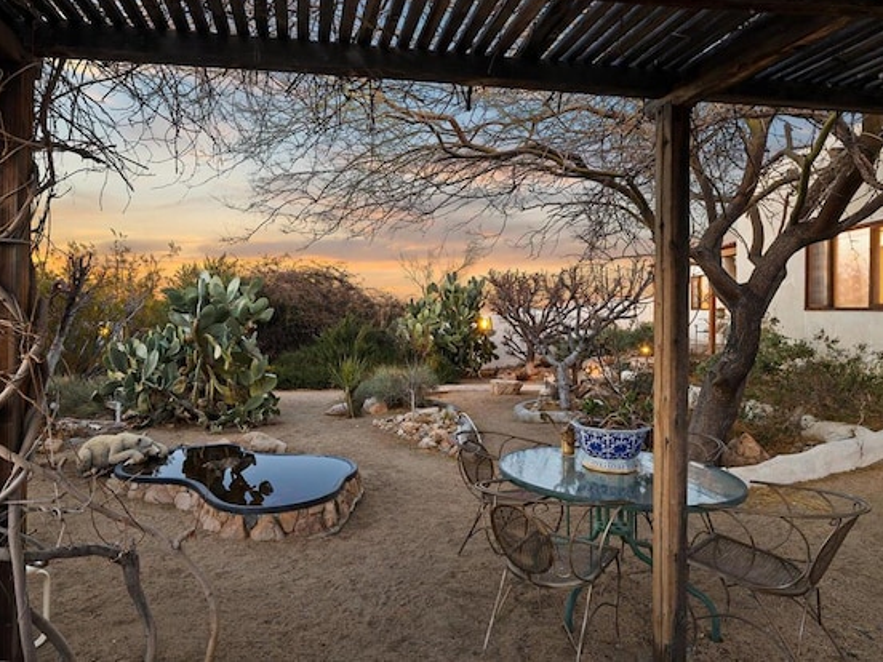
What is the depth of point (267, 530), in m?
4.008
